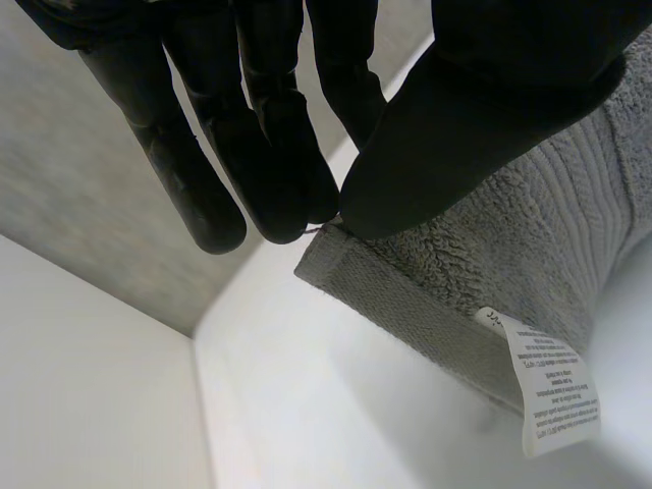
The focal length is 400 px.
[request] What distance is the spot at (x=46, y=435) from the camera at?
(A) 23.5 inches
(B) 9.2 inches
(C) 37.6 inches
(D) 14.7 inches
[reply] (D) 14.7 inches
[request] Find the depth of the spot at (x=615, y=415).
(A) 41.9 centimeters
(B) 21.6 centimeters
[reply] (B) 21.6 centimeters
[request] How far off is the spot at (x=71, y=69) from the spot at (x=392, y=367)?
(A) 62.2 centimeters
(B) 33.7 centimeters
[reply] (A) 62.2 centimeters
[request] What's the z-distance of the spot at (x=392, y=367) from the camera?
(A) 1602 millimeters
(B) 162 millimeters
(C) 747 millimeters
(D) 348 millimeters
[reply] (D) 348 millimeters
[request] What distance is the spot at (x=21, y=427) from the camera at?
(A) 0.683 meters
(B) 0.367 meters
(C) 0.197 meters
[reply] (B) 0.367 meters
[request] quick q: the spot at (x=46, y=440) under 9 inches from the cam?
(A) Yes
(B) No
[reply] (B) No
